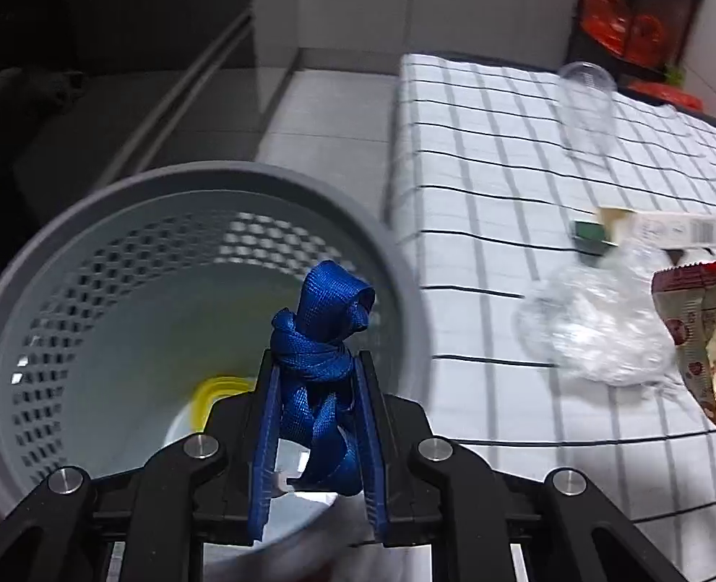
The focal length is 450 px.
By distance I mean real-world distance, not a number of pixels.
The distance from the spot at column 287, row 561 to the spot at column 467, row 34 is 144.8 cm.
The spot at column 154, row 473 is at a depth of 7.0 cm.
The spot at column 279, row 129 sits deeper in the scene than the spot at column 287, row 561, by 97.2 cm.
